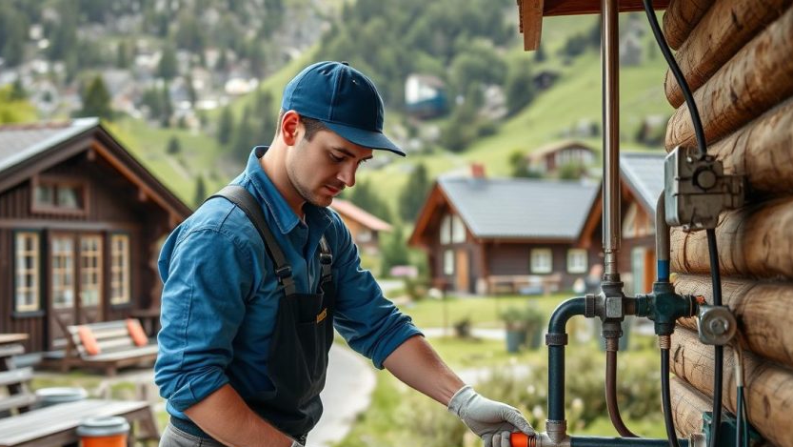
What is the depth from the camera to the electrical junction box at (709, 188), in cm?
187.1
